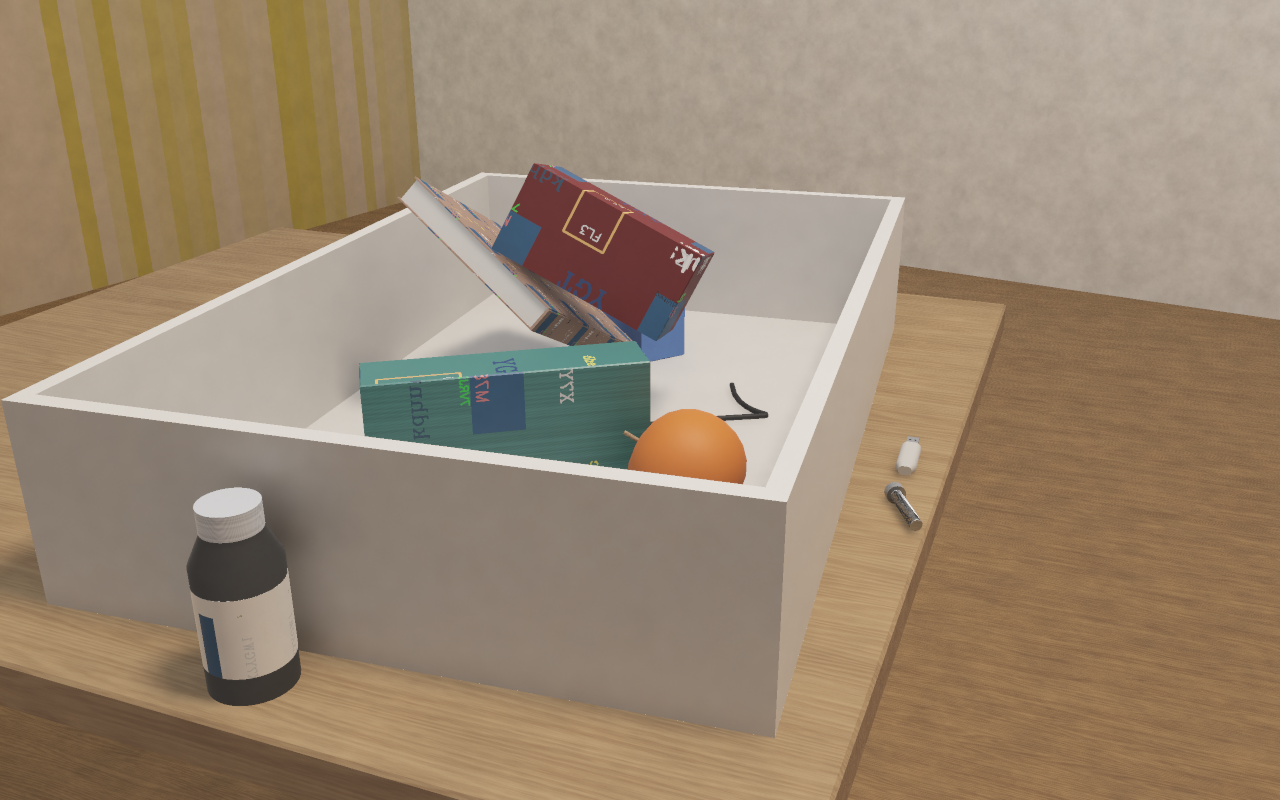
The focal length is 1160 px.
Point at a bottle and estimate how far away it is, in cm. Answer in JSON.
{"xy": [242, 600], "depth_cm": 53.0}
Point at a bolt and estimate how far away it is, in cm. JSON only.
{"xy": [902, 504], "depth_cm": 72.0}
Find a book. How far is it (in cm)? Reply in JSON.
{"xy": [507, 274], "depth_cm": 77.5}
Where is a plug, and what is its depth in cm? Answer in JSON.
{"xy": [908, 456], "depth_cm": 78.2}
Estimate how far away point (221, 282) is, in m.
1.199
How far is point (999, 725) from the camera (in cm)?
158.9
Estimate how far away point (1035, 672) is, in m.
1.701
